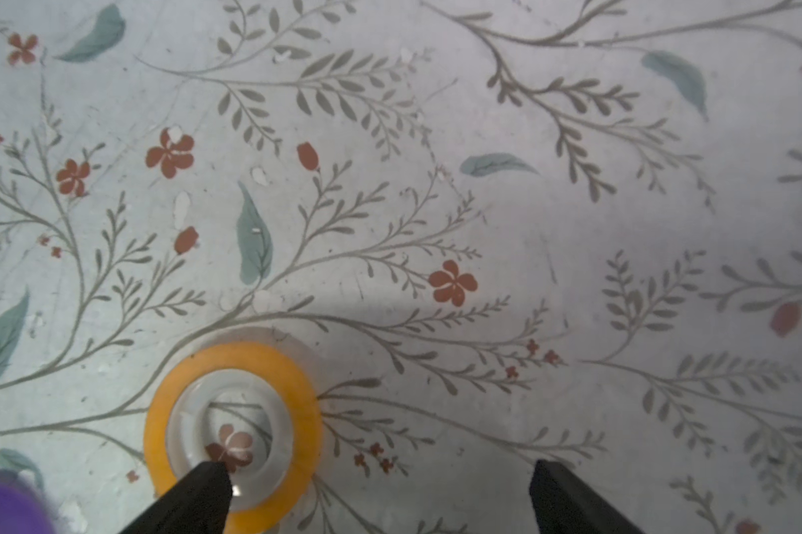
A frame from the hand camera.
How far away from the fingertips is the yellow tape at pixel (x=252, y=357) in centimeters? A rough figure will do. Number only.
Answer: 5
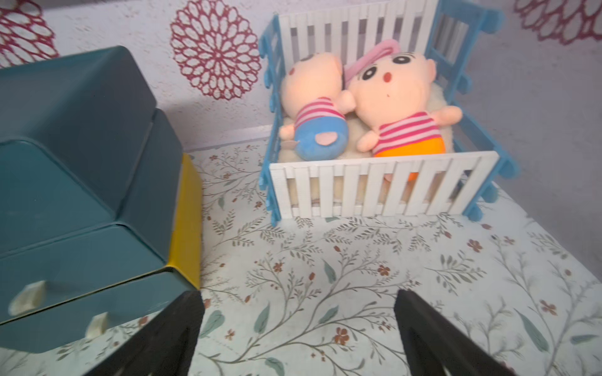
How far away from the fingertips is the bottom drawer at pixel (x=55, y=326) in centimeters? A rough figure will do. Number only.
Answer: 31
